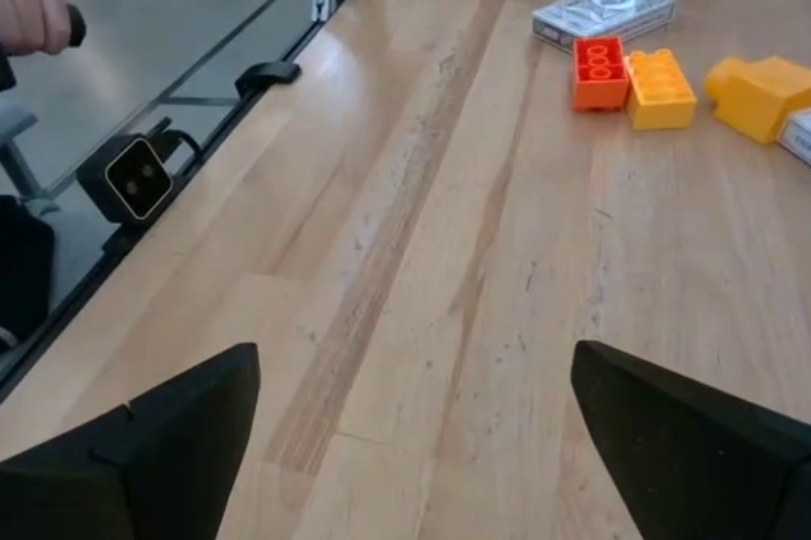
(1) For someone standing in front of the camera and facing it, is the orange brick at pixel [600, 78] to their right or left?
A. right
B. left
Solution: B
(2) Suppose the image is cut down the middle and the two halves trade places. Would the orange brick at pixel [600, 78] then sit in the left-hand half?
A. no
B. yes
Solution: B
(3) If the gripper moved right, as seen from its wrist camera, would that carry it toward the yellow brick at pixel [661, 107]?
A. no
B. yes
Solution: B
